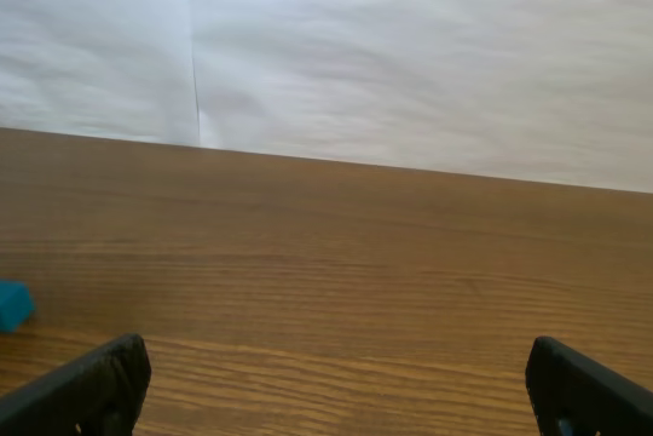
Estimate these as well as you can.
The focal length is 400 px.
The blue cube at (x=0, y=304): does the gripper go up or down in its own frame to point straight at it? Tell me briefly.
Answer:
Go down.
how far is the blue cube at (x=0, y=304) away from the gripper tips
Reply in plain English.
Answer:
Straight-line range from the fingertips to the blue cube at (x=0, y=304): 31.6 cm.
